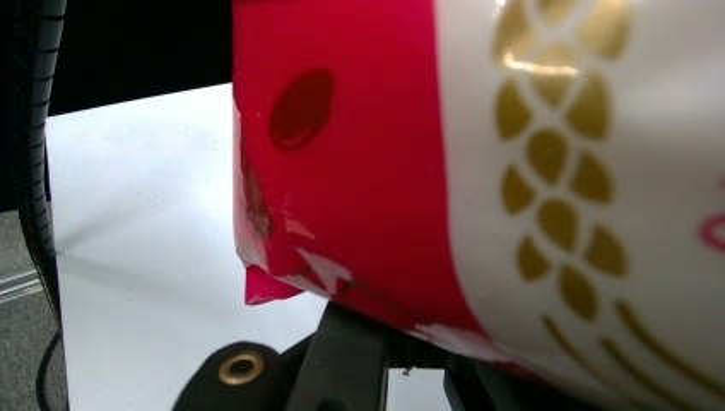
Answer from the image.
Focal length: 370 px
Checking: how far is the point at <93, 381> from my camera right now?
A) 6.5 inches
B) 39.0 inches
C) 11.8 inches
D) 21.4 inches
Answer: A
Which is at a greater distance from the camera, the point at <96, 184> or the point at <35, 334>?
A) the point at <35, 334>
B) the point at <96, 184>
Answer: A
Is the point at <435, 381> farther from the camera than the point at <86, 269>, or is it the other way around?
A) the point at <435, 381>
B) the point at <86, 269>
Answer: B
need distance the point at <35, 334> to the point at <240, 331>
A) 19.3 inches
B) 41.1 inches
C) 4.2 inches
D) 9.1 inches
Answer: B
